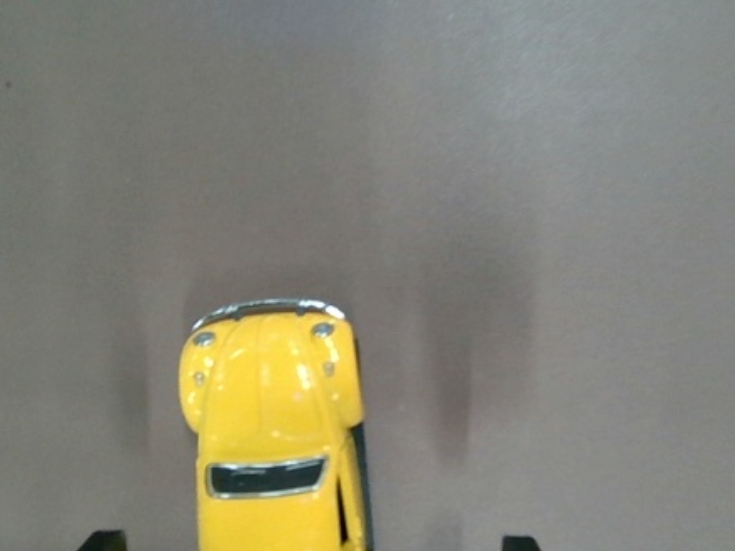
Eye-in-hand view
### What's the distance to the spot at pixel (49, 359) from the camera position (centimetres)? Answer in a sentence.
It's 18.7 cm away.

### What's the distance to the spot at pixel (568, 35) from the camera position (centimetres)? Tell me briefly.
About 18.5 cm.

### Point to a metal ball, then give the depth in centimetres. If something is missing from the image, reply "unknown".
unknown

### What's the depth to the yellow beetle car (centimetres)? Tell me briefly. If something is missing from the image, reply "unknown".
Estimated at 14.8 cm.

